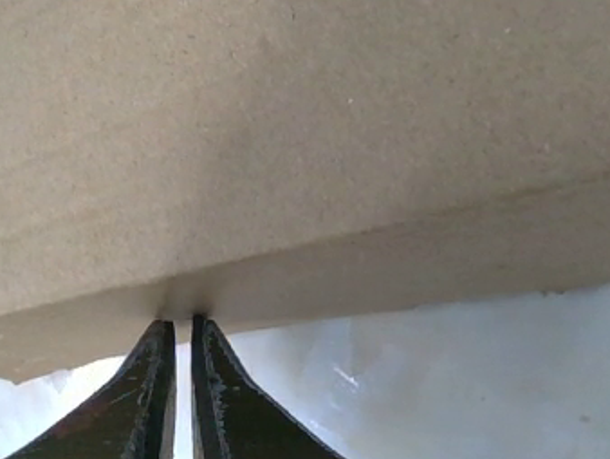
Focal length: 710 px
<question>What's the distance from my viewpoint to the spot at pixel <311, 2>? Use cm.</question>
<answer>9.2</answer>
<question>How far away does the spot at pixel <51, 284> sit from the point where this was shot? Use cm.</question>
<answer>12.2</answer>
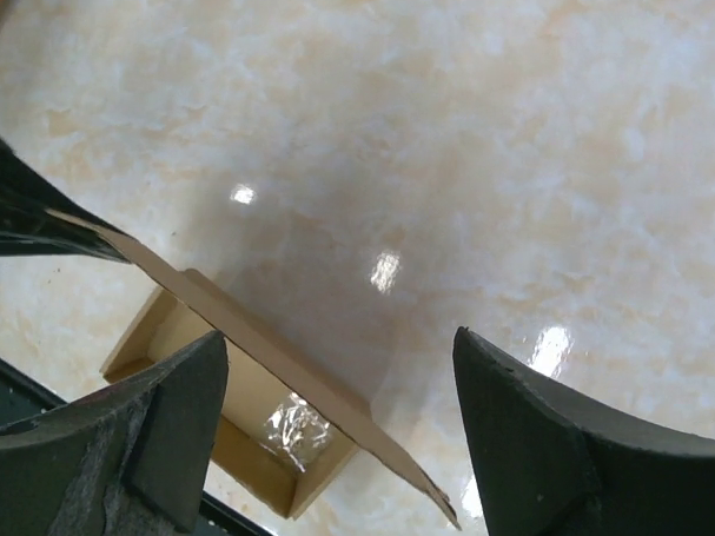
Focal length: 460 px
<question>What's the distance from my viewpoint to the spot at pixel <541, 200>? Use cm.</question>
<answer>35.1</answer>
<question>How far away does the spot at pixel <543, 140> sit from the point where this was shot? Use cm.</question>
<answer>35.2</answer>
